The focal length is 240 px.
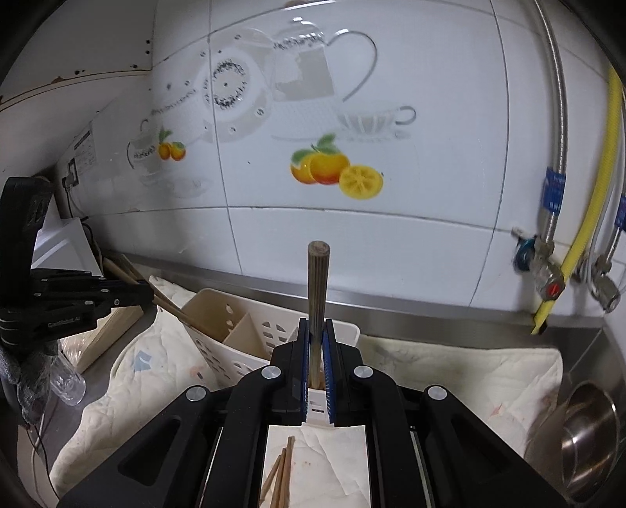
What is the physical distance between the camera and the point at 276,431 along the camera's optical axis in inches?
9.98

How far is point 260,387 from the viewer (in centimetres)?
7.0

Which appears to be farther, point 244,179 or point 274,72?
point 244,179

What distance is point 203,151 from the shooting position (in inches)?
10.70

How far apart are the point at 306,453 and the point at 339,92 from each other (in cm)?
40.1

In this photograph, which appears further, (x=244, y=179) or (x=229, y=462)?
(x=244, y=179)

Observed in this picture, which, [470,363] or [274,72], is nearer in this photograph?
[274,72]

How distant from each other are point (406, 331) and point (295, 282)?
0.166 meters

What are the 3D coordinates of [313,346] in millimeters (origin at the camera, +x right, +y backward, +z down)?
(0, -116, 40)

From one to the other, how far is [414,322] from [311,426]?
0.610 feet

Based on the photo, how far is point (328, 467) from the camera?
0.208 meters

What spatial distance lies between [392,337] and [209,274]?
0.971ft

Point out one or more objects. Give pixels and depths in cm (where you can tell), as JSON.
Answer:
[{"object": "upright wooden handle", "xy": [319, 289]}, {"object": "holder", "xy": [235, 332], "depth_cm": 25.7}, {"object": "wooden board", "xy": [110, 332], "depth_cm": 36.8}, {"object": "steel pot", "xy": [587, 434]}]

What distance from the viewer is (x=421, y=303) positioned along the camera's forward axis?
0.282 meters

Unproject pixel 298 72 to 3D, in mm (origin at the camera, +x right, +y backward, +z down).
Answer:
(-14, -189, -199)

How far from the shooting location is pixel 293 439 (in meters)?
0.242

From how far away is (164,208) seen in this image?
35.0 centimetres

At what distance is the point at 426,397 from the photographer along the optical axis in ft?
0.209
